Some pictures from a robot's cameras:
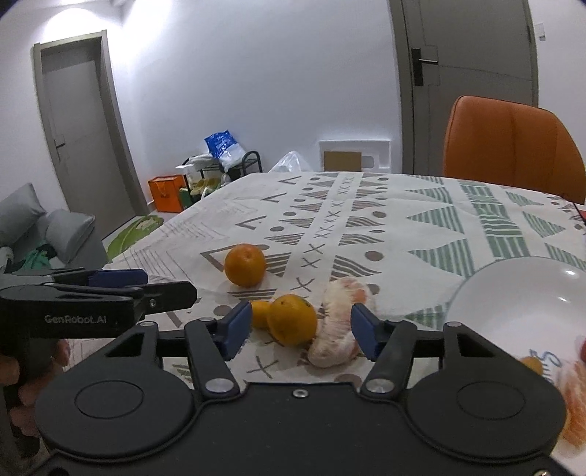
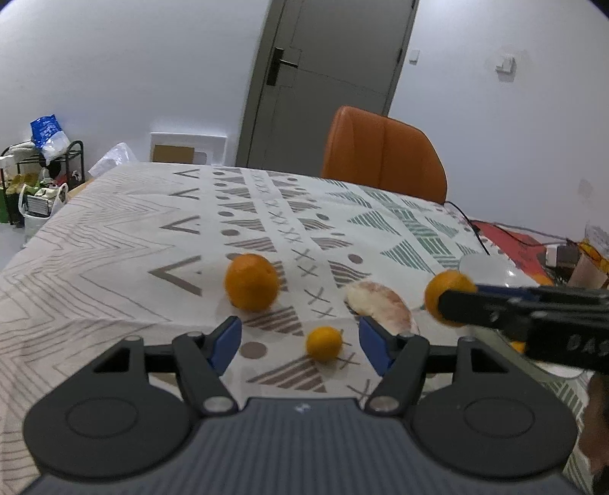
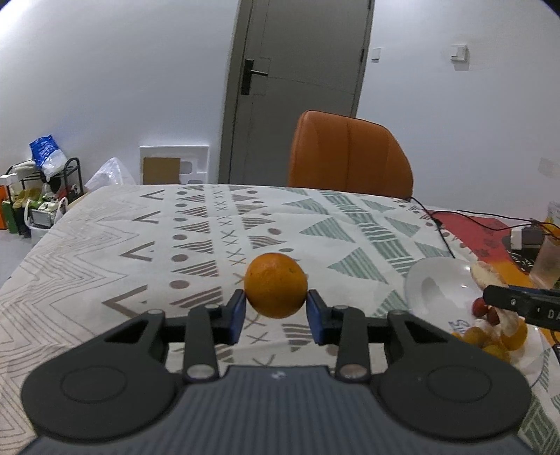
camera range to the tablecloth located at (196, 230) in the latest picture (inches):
12.9
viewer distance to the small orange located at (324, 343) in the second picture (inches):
6.9
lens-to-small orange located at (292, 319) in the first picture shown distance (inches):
7.3
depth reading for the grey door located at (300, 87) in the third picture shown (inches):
57.8
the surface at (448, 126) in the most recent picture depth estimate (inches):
35.5
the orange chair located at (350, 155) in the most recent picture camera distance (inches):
31.4
